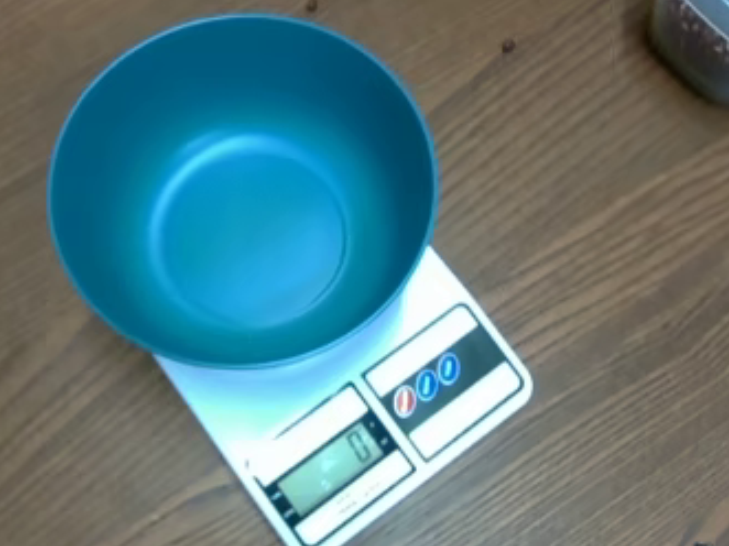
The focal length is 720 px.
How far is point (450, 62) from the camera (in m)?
0.44
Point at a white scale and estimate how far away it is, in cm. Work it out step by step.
Pixel: (335, 428)
Edges: (229, 466), (473, 299)
Size in the image = √((473 − 229)² + (466 − 299)²) = 296 px
True size ≈ 15.2 cm
Depth = focal length × true size / size in the image = 720 × 15.2 / 296 = 37.0 cm
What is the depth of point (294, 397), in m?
0.36
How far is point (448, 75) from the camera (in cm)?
43.9
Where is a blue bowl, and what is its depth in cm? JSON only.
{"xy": [243, 170], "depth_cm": 37.5}
